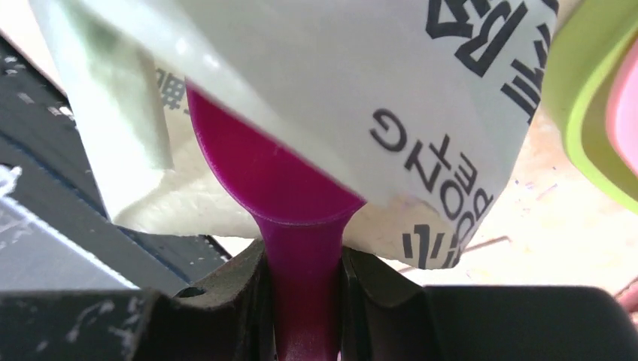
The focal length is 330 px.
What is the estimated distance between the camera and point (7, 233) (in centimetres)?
32.4

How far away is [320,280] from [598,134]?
0.20 m

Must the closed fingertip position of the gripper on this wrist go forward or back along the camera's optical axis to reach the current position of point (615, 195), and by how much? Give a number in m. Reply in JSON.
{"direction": "forward", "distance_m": 0.081}

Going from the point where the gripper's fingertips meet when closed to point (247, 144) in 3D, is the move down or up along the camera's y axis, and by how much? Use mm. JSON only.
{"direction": "up", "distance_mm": 31}

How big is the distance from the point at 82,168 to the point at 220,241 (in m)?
0.14

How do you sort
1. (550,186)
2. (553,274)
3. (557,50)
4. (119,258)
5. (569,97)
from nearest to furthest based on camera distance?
(569,97) < (557,50) < (550,186) < (119,258) < (553,274)

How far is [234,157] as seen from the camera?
8.6cm

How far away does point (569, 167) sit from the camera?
0.31 m

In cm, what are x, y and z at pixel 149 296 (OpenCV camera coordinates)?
(-1.8, 1.2, 3.3)

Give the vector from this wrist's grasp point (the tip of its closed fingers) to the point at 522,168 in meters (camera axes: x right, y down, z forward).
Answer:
(0.201, -0.034, 0.163)

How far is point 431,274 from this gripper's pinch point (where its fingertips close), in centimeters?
29.2

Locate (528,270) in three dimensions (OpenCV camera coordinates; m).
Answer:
(0.263, 0.110, 0.406)

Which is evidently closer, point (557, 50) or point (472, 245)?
point (557, 50)

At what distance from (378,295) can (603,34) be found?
8.62 inches

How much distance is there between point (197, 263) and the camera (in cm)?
36.8

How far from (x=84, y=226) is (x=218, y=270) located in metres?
0.31

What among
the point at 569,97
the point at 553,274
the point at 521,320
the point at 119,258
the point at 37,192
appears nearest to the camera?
the point at 521,320

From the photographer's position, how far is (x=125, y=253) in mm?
350

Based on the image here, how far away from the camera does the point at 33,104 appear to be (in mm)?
254

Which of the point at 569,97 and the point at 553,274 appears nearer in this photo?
the point at 569,97

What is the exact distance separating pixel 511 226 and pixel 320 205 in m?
0.35

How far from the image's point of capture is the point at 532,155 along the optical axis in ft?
0.99

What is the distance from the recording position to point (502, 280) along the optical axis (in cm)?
41.6

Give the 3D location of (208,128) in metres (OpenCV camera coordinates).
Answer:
(-0.029, -0.014, 0.084)

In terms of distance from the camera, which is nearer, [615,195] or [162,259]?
[615,195]

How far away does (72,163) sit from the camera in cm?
28.5

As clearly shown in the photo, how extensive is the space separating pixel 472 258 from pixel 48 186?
444 millimetres
